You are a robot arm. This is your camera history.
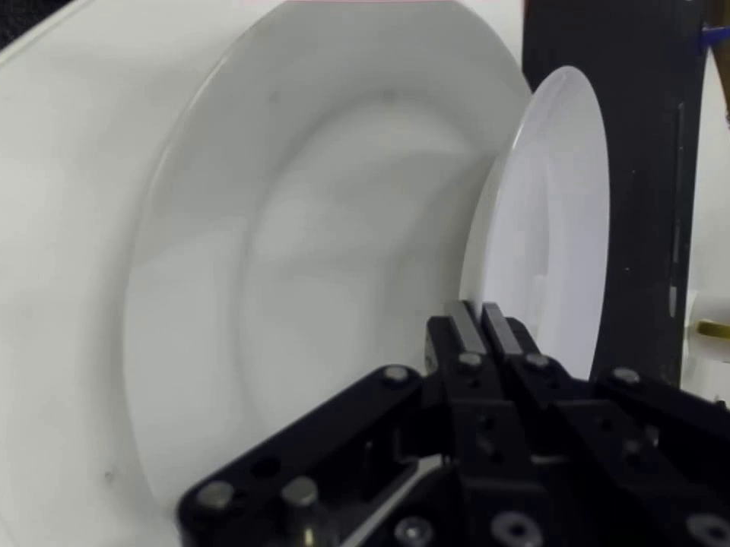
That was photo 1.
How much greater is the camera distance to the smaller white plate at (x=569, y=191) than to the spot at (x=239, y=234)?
Approximately 11.5 centimeters.

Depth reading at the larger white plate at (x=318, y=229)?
It's about 18.5 centimeters away.

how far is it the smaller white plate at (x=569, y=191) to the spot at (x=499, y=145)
Just about 5.2 centimeters.

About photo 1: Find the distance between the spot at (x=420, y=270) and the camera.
About 22.8 centimeters.

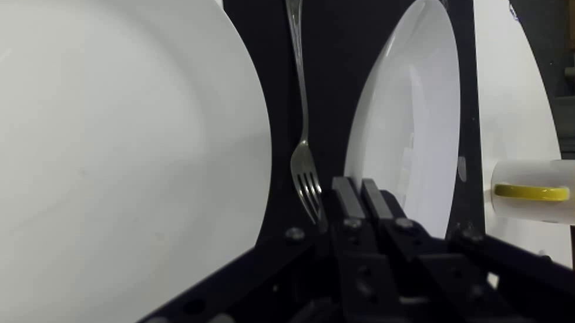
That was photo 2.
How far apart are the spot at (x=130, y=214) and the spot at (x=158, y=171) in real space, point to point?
Best guess: 2.8 centimeters.

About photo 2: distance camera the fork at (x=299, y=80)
Roughly 29.9 centimeters.

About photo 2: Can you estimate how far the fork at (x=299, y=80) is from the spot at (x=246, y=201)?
My estimate is 10.4 centimeters.

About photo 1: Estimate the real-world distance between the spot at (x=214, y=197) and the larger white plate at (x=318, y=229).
About 4.6 centimeters, straight-line.

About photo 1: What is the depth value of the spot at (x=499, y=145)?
24.8 centimeters, roughly.

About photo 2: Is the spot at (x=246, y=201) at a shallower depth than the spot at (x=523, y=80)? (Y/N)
Y

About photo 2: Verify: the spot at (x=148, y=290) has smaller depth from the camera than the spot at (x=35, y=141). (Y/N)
N

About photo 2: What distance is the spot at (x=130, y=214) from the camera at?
Depth: 21.4 centimeters.

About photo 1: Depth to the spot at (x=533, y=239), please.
Looks like 25.9 centimeters.

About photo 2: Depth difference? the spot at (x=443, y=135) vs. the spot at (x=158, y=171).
By about 6.1 centimeters.

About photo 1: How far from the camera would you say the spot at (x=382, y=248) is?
Somewhere near 21.0 centimeters.

